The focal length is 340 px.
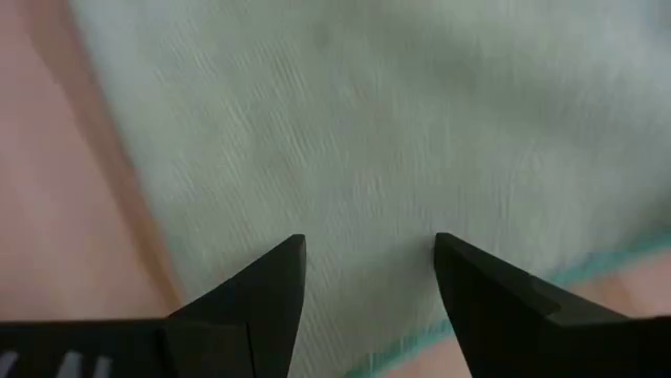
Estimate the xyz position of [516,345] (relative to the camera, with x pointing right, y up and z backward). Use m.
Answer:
(0.034, -0.030, -0.065)

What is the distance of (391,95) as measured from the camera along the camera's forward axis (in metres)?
0.124

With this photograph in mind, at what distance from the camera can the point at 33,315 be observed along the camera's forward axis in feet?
0.450

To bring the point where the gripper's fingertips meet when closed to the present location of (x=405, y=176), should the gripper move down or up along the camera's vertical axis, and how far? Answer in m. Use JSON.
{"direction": "up", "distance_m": 0.023}

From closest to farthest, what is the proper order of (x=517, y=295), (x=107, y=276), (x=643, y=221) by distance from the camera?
1. (x=517, y=295)
2. (x=643, y=221)
3. (x=107, y=276)

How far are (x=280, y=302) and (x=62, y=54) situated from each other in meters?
0.149

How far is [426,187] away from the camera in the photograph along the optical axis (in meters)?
0.120

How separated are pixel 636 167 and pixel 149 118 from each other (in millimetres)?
178

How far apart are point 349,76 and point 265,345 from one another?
0.314 feet

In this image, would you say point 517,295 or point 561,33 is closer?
point 517,295

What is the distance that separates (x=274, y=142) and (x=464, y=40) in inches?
3.10

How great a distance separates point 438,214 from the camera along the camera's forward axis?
119mm

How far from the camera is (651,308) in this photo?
109mm

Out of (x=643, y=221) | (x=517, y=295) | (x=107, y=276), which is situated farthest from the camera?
(x=107, y=276)

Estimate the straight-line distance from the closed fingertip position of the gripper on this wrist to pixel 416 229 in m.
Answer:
0.020

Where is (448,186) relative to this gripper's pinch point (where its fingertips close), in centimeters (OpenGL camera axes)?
(2.7, 2.0, -1.0)

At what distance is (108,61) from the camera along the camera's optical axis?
0.458 ft

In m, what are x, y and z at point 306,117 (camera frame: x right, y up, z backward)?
(-0.013, 0.027, -0.127)

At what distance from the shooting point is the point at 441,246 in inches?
3.92

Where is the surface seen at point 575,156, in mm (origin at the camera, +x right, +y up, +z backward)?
(80, 11, -114)

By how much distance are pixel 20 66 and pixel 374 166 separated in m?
0.158

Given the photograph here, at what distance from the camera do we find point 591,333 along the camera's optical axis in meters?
0.048

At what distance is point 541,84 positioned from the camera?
0.117 metres

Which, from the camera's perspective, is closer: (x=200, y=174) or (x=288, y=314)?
(x=288, y=314)

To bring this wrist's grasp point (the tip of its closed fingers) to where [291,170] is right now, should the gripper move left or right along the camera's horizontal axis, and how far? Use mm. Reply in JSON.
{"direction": "left", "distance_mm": 29}

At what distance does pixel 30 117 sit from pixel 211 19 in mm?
89

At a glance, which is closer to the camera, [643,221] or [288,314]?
[288,314]
